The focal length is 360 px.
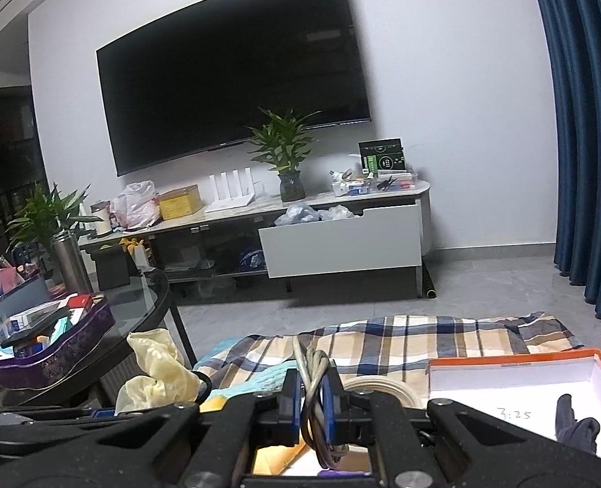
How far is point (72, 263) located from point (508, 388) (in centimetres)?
92.9

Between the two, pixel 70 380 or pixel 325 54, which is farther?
pixel 325 54

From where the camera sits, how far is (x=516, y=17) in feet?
4.047

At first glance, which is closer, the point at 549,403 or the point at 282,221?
the point at 549,403

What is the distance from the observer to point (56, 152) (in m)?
2.017

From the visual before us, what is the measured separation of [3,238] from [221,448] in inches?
157.47

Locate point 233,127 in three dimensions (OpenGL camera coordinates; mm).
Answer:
(-323, 568, -1666)

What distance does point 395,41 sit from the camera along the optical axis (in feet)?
4.753

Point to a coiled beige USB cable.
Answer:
[314,377]

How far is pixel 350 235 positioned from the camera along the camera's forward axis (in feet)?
4.308

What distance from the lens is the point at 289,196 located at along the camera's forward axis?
1544 millimetres

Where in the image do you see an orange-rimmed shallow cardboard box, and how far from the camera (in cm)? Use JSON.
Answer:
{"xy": [513, 367], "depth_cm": 36.1}

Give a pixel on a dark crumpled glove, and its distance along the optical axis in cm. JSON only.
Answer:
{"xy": [574, 427], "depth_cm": 22.9}

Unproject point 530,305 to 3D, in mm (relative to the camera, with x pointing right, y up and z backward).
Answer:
(921, -220, -1216)

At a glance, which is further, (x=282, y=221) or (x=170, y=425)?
(x=282, y=221)

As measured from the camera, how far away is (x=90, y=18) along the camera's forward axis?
1665 millimetres

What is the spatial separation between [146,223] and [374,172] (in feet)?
3.586

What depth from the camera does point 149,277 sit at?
2.923 ft

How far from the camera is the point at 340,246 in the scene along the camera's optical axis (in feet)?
4.382

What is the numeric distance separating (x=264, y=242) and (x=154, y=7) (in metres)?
1.527
